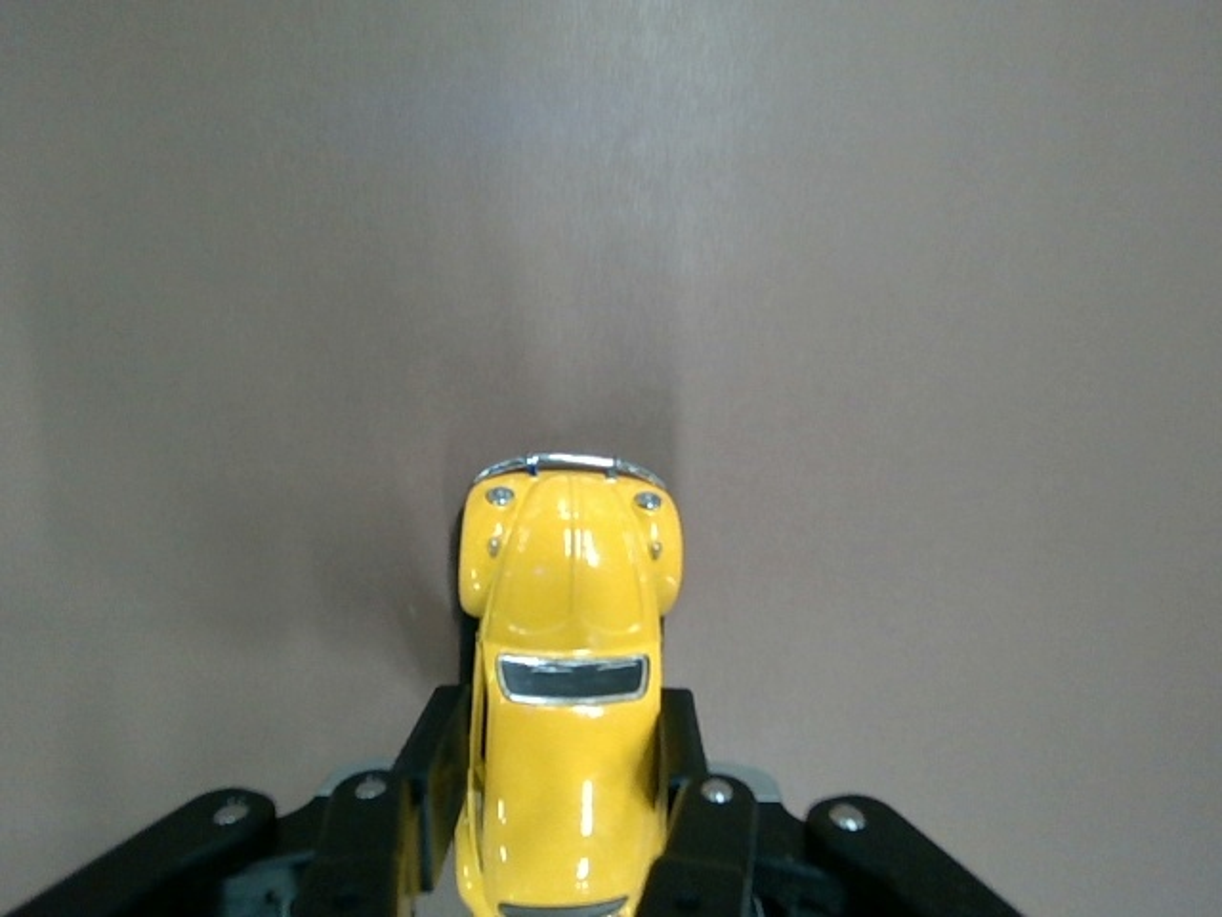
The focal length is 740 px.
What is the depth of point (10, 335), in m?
0.148
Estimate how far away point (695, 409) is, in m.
0.171
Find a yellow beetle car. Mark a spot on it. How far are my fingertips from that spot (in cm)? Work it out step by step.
Where the fingertips would meet: at (567, 730), depth ~ 16.4 cm
Yellow beetle car: at (569, 549), depth ~ 13.6 cm
Ahead = object depth - fingertip depth = 13.6 - 16.4 = -2.8 cm
Right of the fingertips ~ 0.2 cm
Down from the fingertips ~ -4.4 cm
Distance = sqrt(ahead**2 + right**2 + down**2) = sqrt((-2.8)**2 + 0.2**2 + (-4.4)**2) = 5.2 cm
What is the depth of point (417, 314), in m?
0.160
